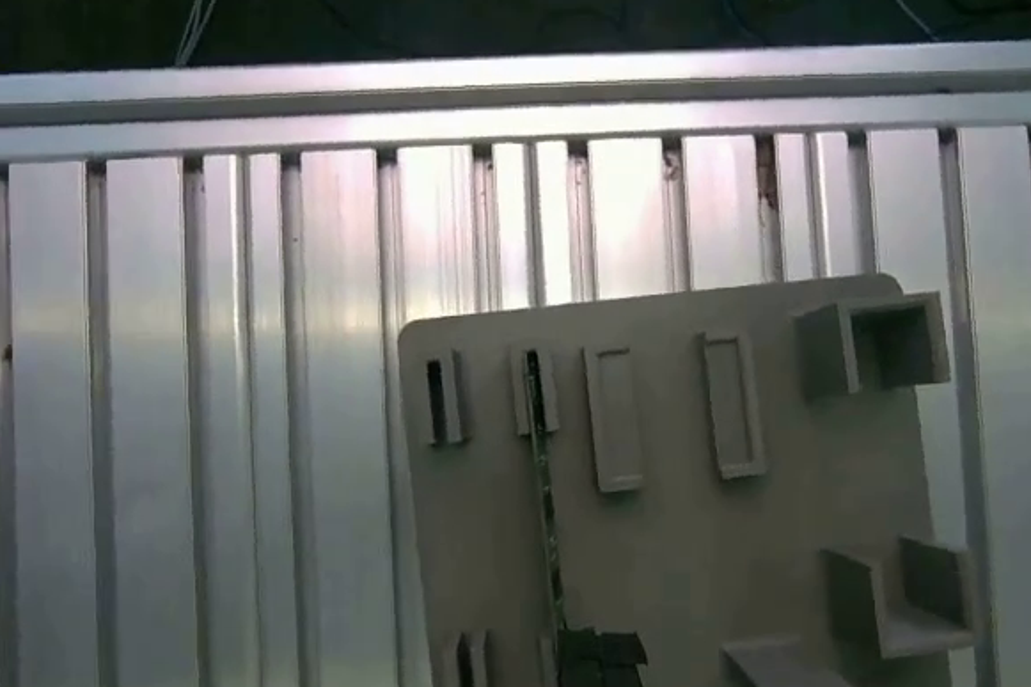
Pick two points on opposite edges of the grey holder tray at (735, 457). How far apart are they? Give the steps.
True span ~ 20.5 cm
Edges: (421, 560), (927, 507)
Span in the image = sqrt((927 - 421)**2 + (560 - 507)**2) = 509 px
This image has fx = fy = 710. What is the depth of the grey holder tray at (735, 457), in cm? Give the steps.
Distance = focal length * true span / span in the image = 710 * 20.5 / 509 = 28.6 cm
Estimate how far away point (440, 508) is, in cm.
27.9
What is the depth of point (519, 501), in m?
0.28
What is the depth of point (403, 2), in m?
1.14
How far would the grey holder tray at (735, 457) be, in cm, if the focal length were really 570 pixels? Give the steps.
Distance = focal length * true span / span in the image = 570 * 20.5 / 509 = 23.0 cm
